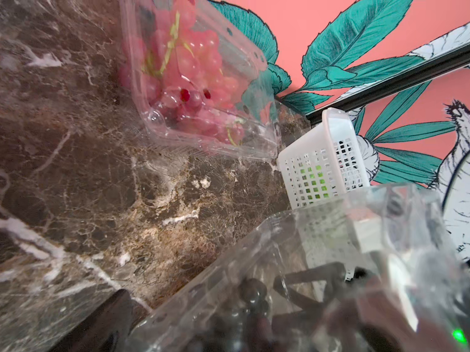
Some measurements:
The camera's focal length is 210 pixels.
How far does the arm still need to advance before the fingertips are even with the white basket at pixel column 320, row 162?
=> About 23.2 cm along the axis.
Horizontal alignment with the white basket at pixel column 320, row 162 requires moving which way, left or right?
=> right
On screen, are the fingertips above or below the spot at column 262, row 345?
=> The fingertips appear above the spot at column 262, row 345 in the camera image.
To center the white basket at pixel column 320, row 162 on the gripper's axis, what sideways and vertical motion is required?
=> The gripper should go 13.5 cm to the right and 3.2 cm down.
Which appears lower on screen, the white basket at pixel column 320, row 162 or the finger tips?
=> In the photo, the finger tips appear lower than the white basket at pixel column 320, row 162.
